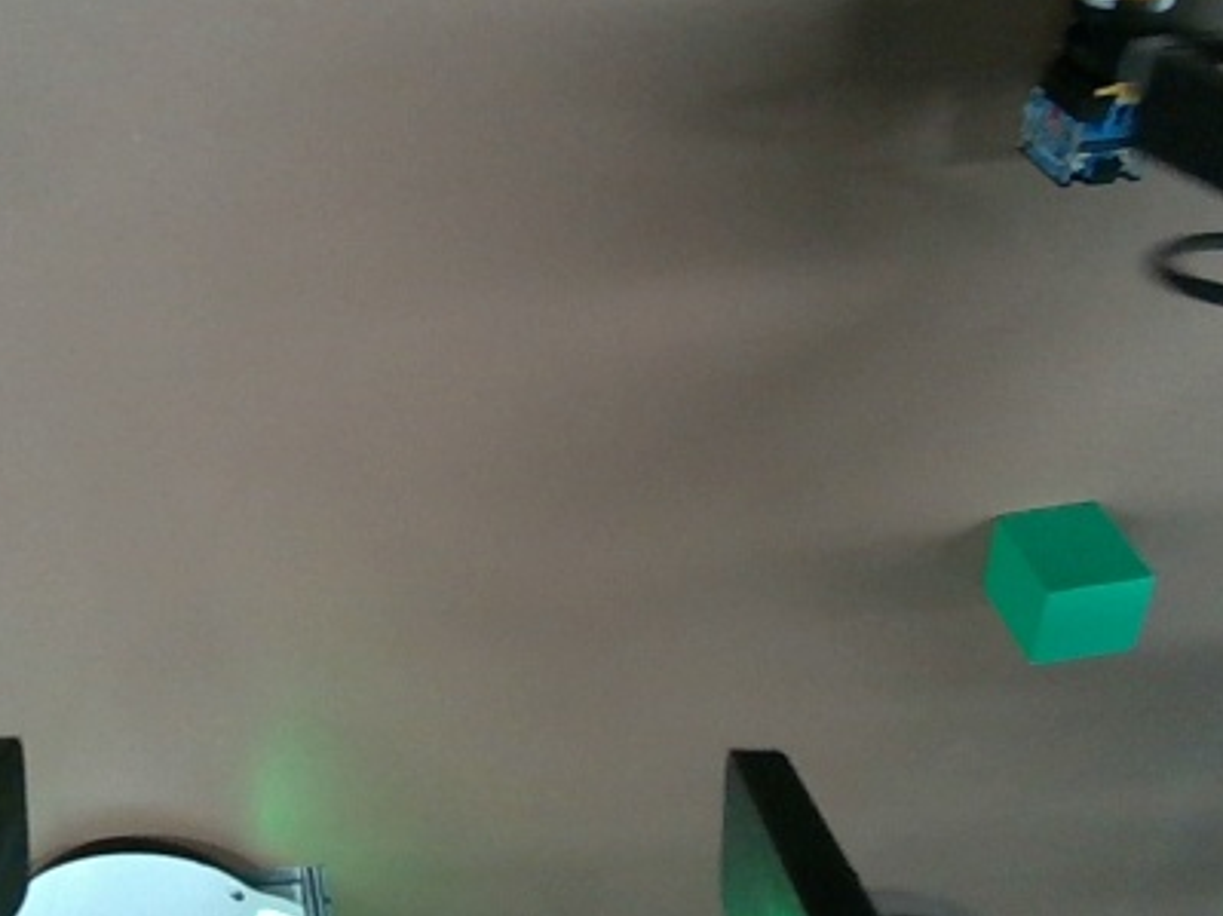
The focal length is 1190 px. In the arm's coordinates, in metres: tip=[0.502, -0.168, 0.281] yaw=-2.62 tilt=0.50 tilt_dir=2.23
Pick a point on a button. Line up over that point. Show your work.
Button: pixel (1114, 47)
Where the gripper would land: (351, 81)
Error right in the image ≈ 0.252 m
Error up in the image ≈ 0.012 m
Image right, in the arm's axes = (cos(yaw), sin(yaw)) = (cos(-2.62), sin(-2.62)) = (-0.867, -0.498)
Image up, in the arm's axes = (-sin(yaw), cos(yaw)) = (0.498, -0.867)
Move = error right · image right + error up · image up = 0.252 · (-0.867, -0.498) + 0.012 · (0.498, -0.867) = (-0.213, -0.136) m
New position = tip + move = (0.502, -0.168) + (-0.213, -0.136) = (0.289, -0.304) m
Length of the move = √((-0.213)² + (-0.136)²) = 0.253 m
Lined up already (within 0.02 m)? 0.253 ≥ 0.02, so no
